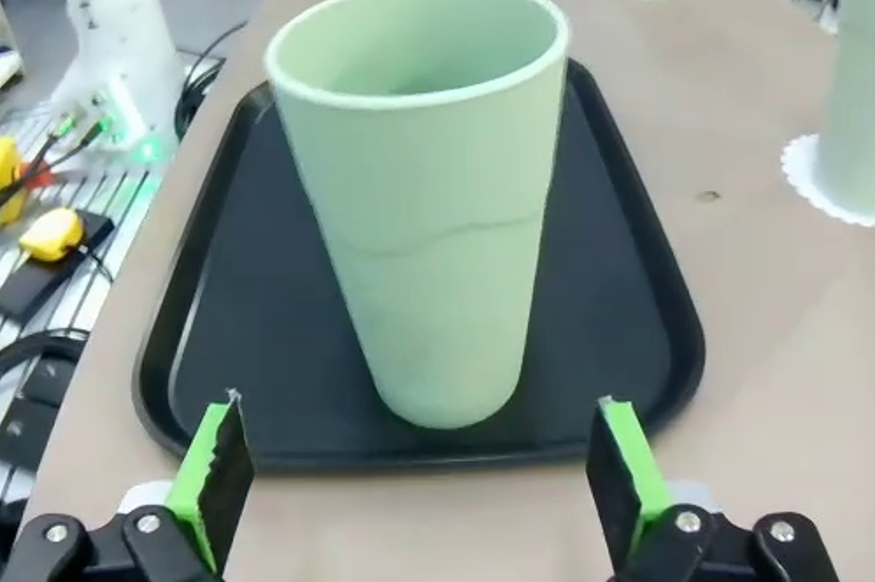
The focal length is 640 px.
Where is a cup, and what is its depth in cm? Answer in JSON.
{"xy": [458, 139], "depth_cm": 15.1}
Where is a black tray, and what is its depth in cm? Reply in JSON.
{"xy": [251, 316], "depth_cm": 31.8}
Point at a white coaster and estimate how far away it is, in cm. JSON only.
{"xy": [796, 158], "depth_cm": 36.4}
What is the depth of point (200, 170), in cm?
42.4
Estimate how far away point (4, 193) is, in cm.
63.8
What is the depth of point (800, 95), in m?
0.42
